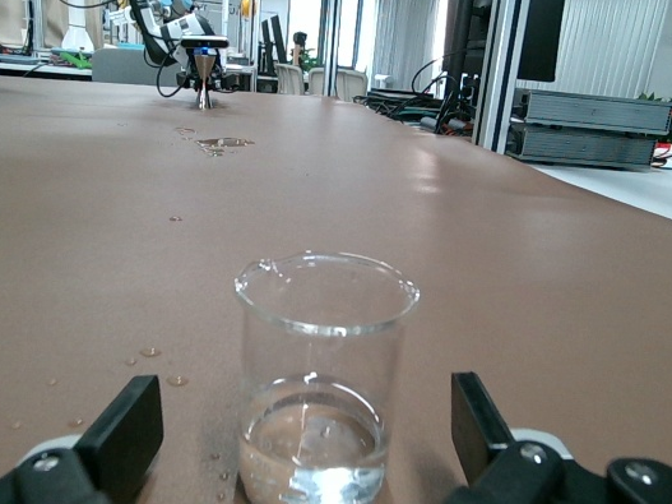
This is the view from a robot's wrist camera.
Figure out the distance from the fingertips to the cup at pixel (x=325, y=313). 3.2 inches.
